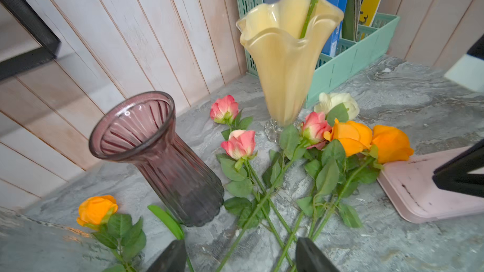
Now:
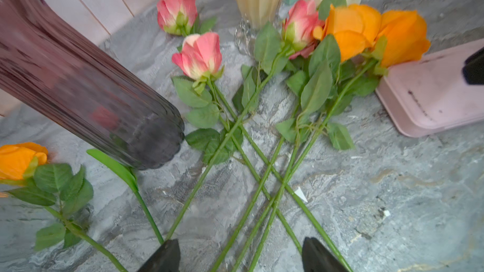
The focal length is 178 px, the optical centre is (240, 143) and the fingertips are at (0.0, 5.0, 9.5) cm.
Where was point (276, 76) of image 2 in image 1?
[297, 160]
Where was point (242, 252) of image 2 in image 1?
out of view
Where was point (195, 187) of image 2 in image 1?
[230, 247]
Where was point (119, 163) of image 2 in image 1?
[172, 219]
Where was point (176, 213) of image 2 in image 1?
[212, 269]
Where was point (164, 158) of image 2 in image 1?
[207, 219]
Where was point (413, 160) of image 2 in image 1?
[417, 243]
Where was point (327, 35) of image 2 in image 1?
[334, 139]
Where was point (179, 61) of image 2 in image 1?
[226, 146]
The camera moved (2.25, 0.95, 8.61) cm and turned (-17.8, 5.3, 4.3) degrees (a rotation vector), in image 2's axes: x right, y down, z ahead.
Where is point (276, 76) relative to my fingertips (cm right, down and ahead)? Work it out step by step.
Match in image 1: (297, 160)
Lens distortion: small, but non-square pixels can throw off triangulation
Estimated depth ≈ 28.3 cm
Right of the camera ≈ 5.8 cm
Down from the camera ≈ -10.0 cm
From the fingertips = (right, down, depth) − fingertips = (5.8, -10.0, 28.3) − (0.0, 5.0, 9.5) = (5.8, -15.0, 18.8) cm
If I closed now, would that point be between the fingertips? no
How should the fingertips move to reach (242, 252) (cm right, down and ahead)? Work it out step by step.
Match in image 1: out of view, so can't triangulate
Estimated depth ≈ 20.6 cm
Right of the camera ≈ 0.2 cm
Down from the camera ≈ 11.8 cm
From the fingertips = (right, down, depth) − fingertips = (0.2, 11.8, 20.6) − (0.0, 5.0, 9.5) = (0.2, 6.8, 11.1) cm
If I closed now, would that point be between the fingertips? no
